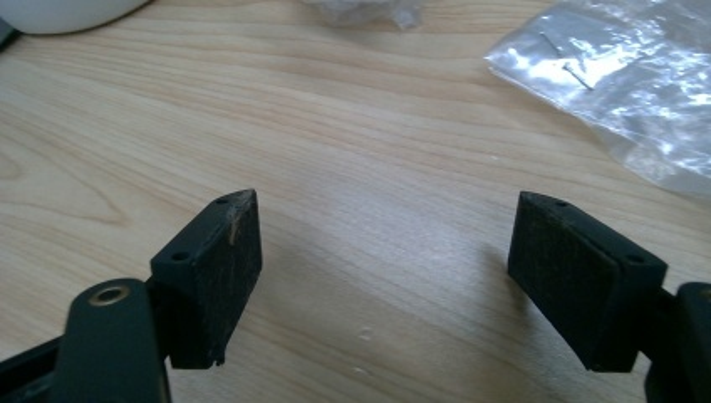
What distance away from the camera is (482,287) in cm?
10.3

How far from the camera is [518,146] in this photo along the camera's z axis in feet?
0.41

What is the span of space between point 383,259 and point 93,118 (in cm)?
12.6

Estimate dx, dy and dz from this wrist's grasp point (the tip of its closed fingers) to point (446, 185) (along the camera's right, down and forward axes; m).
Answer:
(0.021, -0.012, 0.007)

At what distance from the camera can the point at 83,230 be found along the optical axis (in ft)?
0.38

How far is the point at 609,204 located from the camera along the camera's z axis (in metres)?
0.11

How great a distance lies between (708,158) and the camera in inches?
4.42

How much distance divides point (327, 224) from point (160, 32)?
0.422 ft

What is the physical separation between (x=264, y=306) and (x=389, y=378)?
1.54 inches

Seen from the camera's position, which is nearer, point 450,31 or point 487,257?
point 487,257

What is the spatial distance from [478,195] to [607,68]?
0.224 ft

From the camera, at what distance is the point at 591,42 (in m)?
0.13

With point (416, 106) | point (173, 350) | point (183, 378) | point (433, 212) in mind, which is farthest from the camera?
point (416, 106)

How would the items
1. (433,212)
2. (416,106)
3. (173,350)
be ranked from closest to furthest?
1. (173,350)
2. (433,212)
3. (416,106)

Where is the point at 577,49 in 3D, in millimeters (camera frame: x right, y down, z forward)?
(81, -55, 132)

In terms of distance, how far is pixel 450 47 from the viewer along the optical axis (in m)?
0.15

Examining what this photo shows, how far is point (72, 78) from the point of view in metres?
0.15

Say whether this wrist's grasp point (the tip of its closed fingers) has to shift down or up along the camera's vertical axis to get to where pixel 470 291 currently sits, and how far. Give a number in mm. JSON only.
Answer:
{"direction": "down", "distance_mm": 19}

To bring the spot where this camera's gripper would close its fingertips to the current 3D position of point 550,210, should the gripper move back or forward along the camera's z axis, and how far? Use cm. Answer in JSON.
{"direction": "back", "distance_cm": 3.4}

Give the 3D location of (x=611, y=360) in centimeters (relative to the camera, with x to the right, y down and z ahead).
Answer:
(4.7, 2.9, 6.6)

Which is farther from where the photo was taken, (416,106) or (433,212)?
(416,106)

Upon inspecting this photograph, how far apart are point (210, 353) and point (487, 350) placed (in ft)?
0.22

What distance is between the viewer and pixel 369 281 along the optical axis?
10.5cm

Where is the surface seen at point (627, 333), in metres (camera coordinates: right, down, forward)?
(0.049, 0.023, 0.064)

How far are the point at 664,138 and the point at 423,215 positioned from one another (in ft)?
0.27

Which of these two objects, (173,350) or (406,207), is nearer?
(173,350)

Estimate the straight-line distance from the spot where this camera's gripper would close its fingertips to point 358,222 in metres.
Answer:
0.008
